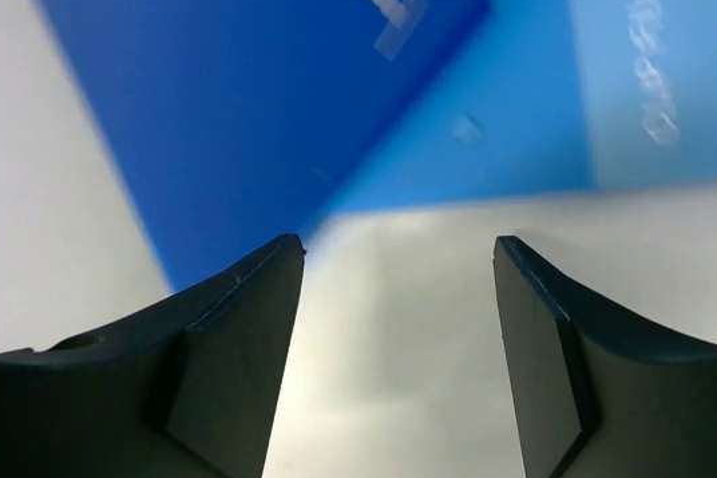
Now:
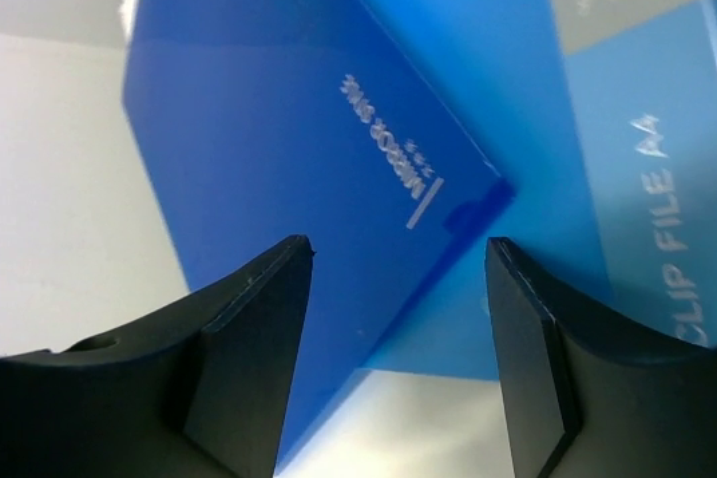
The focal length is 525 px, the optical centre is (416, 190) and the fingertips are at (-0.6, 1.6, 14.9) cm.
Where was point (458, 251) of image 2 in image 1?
[430, 75]
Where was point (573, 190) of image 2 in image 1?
[552, 11]
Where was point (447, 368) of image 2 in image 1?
[418, 201]
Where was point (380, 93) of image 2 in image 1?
out of view
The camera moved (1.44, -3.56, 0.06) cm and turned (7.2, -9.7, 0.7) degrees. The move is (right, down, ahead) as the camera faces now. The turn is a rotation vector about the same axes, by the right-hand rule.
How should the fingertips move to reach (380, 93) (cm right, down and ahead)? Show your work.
In image 1: out of view, so can't triangulate
Depth ~ 17.5 cm
Right of the camera = (x - centre x) * depth / focal length = (380 - 416) * 17.5 / 525 = -1.2 cm
Down from the camera = (y - centre y) * depth / focal length = (93 - 190) * 17.5 / 525 = -3.2 cm
From the fingertips = (right, down, depth) - fingertips = (-1.2, -3.2, 17.5) - (-0.6, 1.6, 14.9) = (-0.6, -4.8, 2.6) cm
Would closing now pinch that exact spot? no
